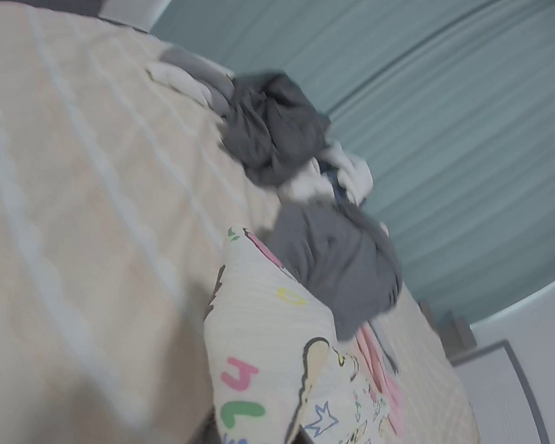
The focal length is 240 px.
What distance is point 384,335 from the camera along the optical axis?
0.444m

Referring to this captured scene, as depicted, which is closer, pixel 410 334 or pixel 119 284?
pixel 119 284

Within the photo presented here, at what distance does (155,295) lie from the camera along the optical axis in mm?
143

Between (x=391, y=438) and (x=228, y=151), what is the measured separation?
1.733 feet

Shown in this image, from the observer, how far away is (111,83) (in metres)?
0.251

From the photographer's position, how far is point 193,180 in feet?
0.841

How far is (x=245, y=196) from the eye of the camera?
326 millimetres

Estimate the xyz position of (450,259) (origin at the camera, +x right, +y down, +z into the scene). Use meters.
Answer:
(1.139, 0.197, 1.394)

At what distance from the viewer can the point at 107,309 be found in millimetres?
112

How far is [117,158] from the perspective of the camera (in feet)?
0.613

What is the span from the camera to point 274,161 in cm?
35.9

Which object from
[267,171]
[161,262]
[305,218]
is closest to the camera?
[161,262]

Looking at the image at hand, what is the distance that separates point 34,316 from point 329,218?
0.252 metres

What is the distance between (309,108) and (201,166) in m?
0.279

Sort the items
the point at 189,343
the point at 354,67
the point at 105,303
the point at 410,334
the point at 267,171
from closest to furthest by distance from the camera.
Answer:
the point at 105,303
the point at 189,343
the point at 267,171
the point at 410,334
the point at 354,67

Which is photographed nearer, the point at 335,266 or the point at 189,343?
the point at 189,343

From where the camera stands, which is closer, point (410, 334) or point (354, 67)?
point (410, 334)

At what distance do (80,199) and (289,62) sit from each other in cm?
161.0

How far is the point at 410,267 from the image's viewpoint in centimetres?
149.7

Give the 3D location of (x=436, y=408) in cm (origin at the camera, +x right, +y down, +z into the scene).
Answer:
(57.6, 59.6, 58.3)

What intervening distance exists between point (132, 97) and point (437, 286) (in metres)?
1.915

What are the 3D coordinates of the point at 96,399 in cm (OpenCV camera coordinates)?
(-9.0, 8.6, 7.7)

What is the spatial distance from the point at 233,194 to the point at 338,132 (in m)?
1.311
